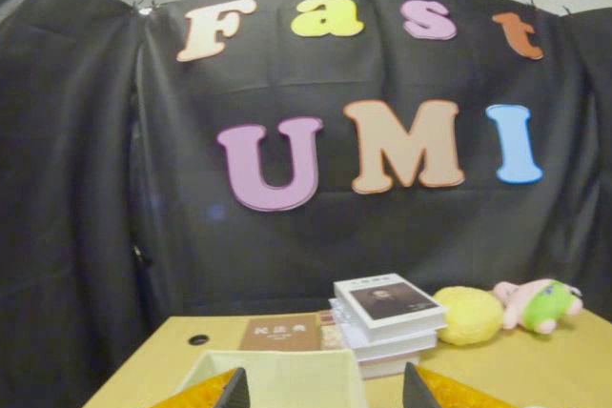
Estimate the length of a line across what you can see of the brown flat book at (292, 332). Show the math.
Actual size ≈ 17.8 cm
Endpoints: (244, 334), (322, 331)
Size in pixels = √((322 − 244)² + (334 − 331)²) = 78 px
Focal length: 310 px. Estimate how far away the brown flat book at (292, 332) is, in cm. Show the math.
Depth = focal length × actual size ÷ size in pixels = 310 × 17.8 ÷ 78 = 70.7 cm
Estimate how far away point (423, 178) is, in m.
0.93
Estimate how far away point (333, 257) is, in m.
1.01
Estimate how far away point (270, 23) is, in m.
0.79
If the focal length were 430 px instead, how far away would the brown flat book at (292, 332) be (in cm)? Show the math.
Depth = focal length × actual size ÷ size in pixels = 430 × 17.8 ÷ 78 = 98.1 cm
